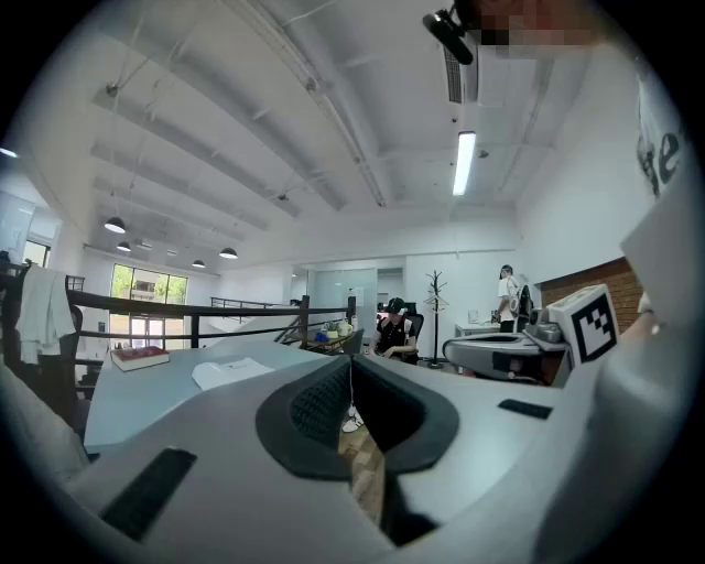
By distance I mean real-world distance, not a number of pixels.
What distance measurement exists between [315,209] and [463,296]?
442.1 cm

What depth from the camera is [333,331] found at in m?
1.821

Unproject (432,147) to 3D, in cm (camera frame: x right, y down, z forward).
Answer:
(133.9, -218.0, 216.2)

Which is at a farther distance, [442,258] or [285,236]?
[285,236]

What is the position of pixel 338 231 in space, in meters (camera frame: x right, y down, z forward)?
(-0.341, -1.270, 4.400)

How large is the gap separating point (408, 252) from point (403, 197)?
4.315 ft

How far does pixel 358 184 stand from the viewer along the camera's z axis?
3439mm

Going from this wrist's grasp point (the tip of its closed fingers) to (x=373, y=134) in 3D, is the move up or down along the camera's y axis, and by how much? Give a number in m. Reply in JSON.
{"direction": "up", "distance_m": 2.324}

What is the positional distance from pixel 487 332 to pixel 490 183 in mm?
2876

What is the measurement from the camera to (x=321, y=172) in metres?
3.041

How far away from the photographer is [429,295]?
10.604 ft

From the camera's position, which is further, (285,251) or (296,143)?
(285,251)

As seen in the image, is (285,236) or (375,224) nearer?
(375,224)

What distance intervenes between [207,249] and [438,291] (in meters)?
8.050

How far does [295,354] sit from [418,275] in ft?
9.867

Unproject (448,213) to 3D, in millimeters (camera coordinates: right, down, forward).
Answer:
(2188, -1472, 3280)

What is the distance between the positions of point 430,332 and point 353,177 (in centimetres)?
360.5

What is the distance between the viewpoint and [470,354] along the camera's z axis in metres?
0.138

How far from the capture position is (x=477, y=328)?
236.3 cm

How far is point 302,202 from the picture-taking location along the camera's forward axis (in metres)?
4.277

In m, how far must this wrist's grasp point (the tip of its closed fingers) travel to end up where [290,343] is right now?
2.181

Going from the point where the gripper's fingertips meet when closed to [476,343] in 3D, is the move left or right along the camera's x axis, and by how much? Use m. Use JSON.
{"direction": "right", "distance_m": 0.124}

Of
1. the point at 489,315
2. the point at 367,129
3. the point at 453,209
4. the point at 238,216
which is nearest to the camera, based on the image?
the point at 367,129

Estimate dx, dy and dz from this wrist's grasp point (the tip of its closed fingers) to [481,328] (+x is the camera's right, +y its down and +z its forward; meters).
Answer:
(2.191, 0.795, 2.208)

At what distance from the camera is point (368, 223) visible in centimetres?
407.8

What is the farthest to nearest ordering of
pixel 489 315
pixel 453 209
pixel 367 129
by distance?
1. pixel 453 209
2. pixel 489 315
3. pixel 367 129

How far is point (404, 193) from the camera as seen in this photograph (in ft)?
11.137
